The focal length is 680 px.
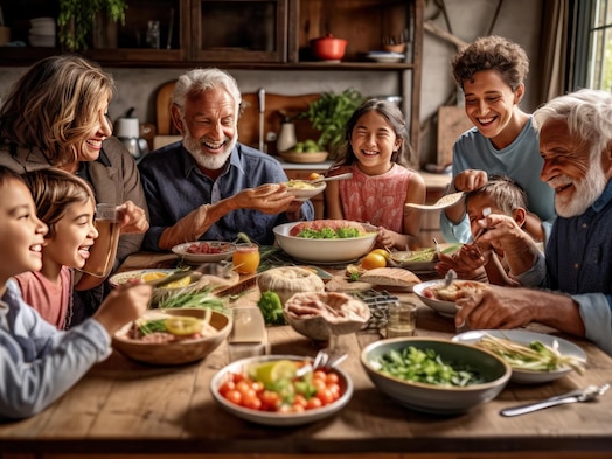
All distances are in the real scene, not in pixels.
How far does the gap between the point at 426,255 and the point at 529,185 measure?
705 millimetres

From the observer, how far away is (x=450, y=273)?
6.40 feet

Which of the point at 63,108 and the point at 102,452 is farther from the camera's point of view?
the point at 63,108

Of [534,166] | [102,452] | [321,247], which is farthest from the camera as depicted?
[534,166]

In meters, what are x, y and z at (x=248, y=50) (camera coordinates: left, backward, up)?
(0.41, -4.84, 1.27)

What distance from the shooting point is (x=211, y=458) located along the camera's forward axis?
1.33 metres

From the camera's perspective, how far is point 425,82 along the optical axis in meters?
5.33

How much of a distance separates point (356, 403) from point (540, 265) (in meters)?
1.04

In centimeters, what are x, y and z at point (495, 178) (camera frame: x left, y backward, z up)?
(-77, -274, 21)

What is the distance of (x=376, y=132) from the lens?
123 inches

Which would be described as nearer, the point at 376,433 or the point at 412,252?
the point at 376,433

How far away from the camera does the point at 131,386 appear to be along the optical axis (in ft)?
4.72

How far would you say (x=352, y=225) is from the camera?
2634mm

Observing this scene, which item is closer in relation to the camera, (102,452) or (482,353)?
(102,452)

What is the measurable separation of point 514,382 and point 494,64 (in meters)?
1.78

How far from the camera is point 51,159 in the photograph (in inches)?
99.8

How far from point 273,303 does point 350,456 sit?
2.06ft

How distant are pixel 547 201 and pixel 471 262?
2.66ft

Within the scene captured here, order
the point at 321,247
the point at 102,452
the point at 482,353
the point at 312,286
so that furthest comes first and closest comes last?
the point at 321,247, the point at 312,286, the point at 482,353, the point at 102,452

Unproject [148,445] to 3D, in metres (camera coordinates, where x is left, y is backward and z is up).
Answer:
(0.28, -1.22, -0.39)

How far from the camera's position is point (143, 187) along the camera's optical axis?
9.80 feet

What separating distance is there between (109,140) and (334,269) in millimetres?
1144

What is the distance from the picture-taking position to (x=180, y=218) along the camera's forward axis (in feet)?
9.81
